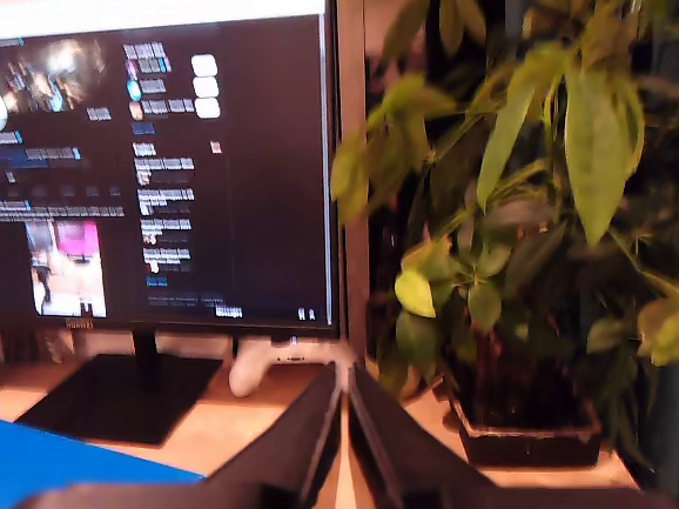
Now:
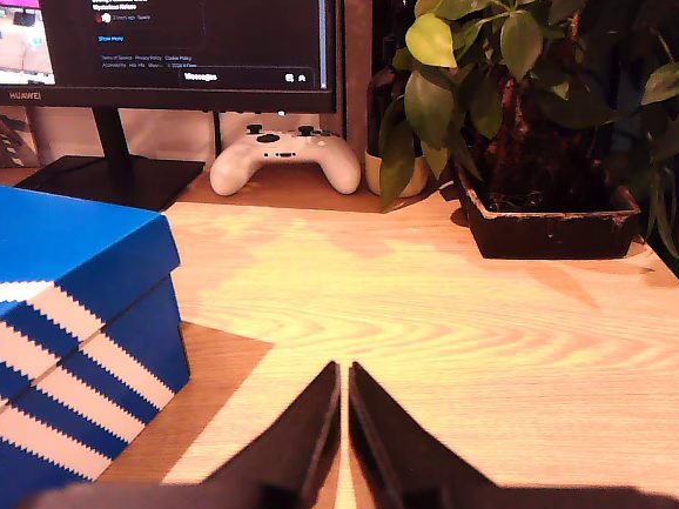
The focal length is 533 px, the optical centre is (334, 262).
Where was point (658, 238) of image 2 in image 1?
[623, 445]
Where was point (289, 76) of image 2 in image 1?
[301, 311]
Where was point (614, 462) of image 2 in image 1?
out of view
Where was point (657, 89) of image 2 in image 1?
[597, 338]
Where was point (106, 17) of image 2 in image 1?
[155, 268]
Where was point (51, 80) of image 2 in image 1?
[102, 312]
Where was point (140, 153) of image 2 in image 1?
[166, 351]
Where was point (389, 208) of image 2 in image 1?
hidden
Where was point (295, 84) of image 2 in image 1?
[306, 321]
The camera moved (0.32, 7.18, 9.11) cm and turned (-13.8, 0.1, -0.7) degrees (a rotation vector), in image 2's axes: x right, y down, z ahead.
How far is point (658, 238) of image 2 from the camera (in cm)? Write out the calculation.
Same point in image 1: (623, 445)
Lens distortion: small
Corrected for the turn = (623, 445) rotated by (13.8, -0.1, 0.7) degrees = (606, 313)
Shift in y = 313 − 238 = 75 px
Pixels from centre = 313 − 262 = 51 px
Depth = (focal length × move down − pixels from centre × move ahead) ÷ shift = (533 × 7.18 − 51 × 9.11) ÷ 75 = (3826.94 − 464.61) ÷ 75 = 3362.33 ÷ 75 = 44.8 cm
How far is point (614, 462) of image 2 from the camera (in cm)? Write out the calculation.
Same point in image 1: out of view, so can't triangulate
Depth ≈ 26.9 cm
